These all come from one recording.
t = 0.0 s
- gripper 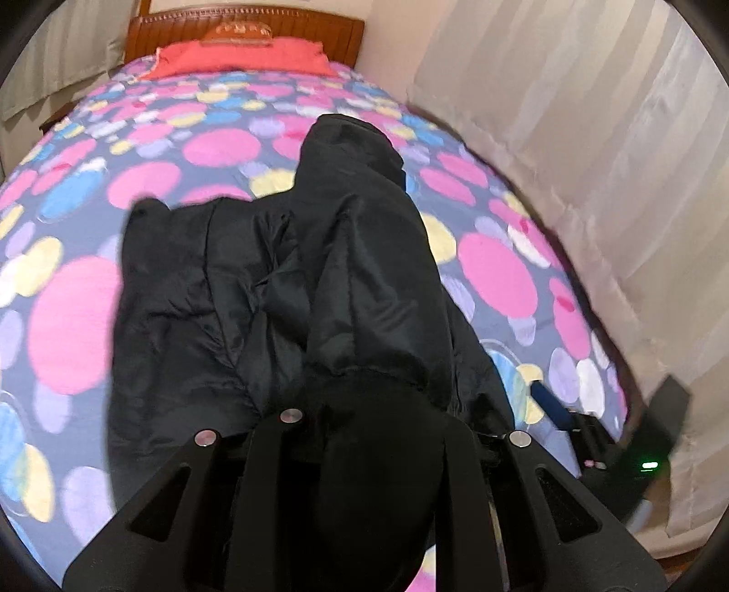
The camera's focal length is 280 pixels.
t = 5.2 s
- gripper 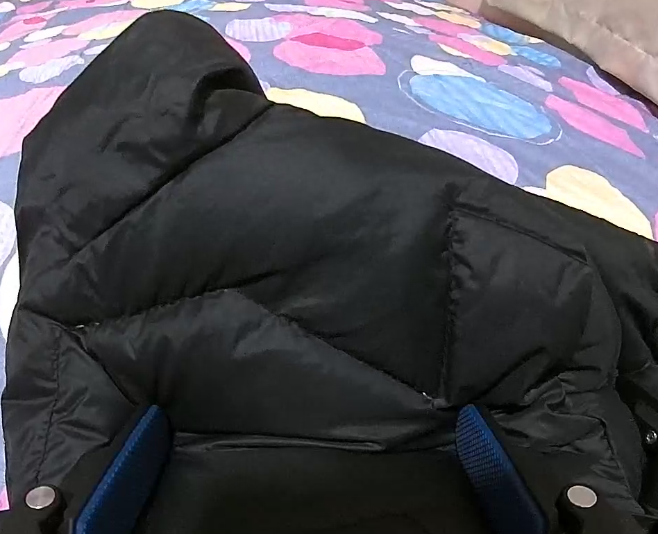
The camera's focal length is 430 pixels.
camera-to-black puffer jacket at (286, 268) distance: 10.3 centimetres
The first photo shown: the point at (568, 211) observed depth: 47.5 centimetres
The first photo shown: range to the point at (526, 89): 49.4 centimetres
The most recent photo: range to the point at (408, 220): 10.1 centimetres
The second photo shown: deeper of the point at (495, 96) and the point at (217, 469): the point at (495, 96)
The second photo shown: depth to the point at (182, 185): 10.3 centimetres
